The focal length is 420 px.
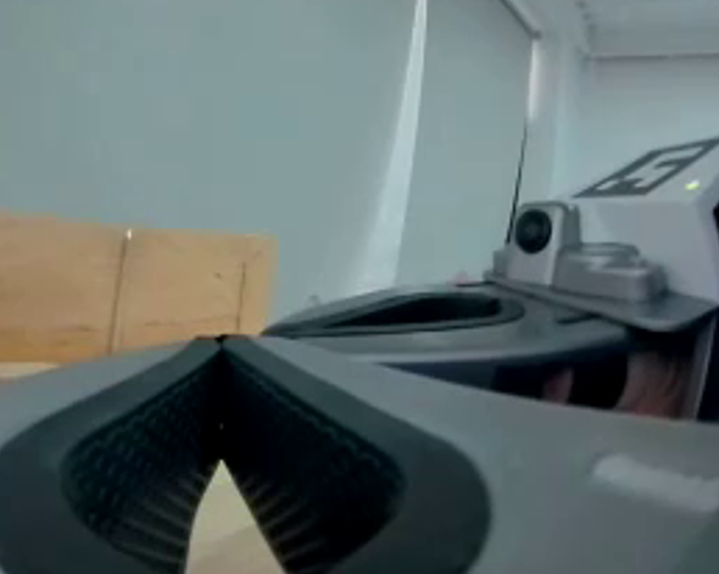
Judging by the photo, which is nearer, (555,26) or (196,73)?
(196,73)

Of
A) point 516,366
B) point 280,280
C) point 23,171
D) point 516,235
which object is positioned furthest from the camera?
point 280,280

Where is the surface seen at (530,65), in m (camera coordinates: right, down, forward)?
(1.284, -1.438, 2.712)

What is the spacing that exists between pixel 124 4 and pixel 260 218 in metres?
0.747

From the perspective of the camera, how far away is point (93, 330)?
0.746 metres

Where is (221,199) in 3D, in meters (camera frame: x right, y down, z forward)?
(-0.385, -0.237, 1.137)

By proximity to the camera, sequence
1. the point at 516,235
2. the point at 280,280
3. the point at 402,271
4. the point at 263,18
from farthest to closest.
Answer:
the point at 402,271
the point at 280,280
the point at 263,18
the point at 516,235

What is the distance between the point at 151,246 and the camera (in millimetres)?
794

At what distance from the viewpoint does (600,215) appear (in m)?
0.159

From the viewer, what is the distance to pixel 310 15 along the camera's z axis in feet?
3.823

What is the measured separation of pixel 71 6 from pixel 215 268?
0.706 metres

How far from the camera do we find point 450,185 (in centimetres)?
213.8

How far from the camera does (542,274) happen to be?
165mm

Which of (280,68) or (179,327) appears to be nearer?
(179,327)

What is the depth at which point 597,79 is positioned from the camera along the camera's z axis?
3132 millimetres

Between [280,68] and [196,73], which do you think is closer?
[196,73]

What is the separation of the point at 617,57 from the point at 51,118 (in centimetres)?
395.0

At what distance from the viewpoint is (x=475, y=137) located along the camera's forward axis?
2247 mm

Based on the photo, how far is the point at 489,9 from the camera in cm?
211.2

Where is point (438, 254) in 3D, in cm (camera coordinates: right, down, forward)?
(40.0, -15.2, 221.6)

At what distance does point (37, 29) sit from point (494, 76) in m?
2.374

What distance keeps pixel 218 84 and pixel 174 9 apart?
0.802ft

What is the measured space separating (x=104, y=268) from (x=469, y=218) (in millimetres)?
2025
